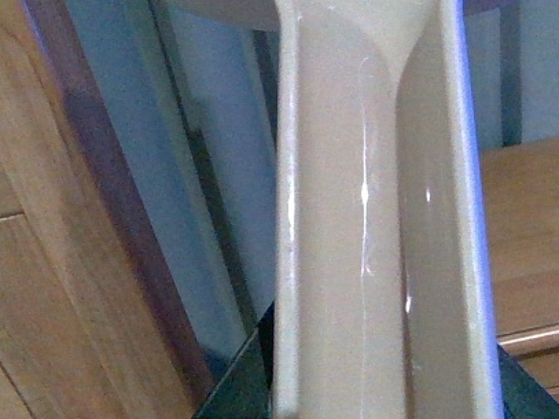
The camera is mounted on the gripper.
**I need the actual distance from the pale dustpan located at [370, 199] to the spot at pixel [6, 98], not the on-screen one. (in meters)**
roughly 0.323 m

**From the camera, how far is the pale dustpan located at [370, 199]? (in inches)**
roughly 3.5 in

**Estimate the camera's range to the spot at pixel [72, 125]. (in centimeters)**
roughly 35.7 cm

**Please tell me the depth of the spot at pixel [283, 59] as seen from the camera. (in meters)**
roughly 0.082 m

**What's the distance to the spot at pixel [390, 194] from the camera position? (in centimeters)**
roughly 9.1 cm

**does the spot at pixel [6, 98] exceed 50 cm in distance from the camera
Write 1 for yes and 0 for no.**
0

